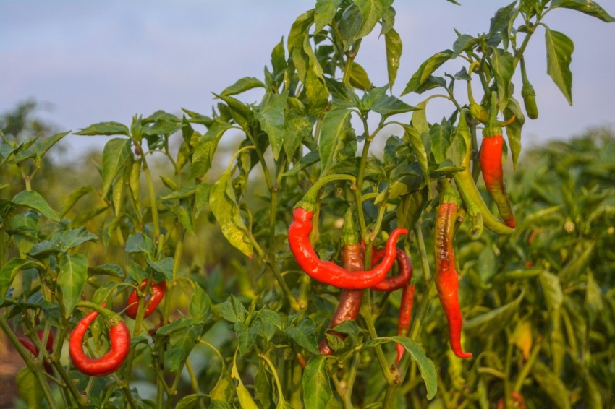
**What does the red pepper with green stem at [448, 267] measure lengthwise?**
approximately 13.4 cm

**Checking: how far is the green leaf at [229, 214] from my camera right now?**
approximately 86.0 cm

